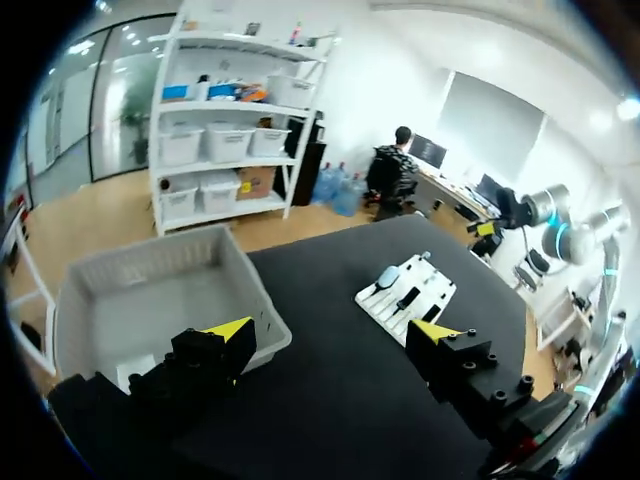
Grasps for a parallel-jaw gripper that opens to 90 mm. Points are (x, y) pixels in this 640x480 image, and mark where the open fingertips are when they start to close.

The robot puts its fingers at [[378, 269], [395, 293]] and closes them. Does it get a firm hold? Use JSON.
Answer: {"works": true}

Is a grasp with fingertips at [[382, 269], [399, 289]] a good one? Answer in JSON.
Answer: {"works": true}

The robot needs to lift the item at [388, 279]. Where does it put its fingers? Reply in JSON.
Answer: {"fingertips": [[378, 273], [393, 287]]}

